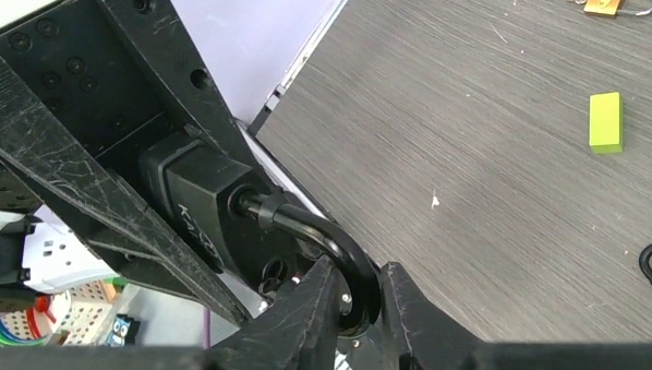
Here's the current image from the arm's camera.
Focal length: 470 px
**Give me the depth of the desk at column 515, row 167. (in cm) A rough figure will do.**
around 47 cm

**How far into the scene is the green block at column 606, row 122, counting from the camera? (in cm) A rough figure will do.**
around 41 cm

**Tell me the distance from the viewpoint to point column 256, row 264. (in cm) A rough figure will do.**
around 17 cm

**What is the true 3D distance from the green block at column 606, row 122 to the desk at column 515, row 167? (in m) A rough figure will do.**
around 0.10 m

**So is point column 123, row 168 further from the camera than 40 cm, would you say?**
nope

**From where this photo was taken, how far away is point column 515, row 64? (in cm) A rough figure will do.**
around 50 cm

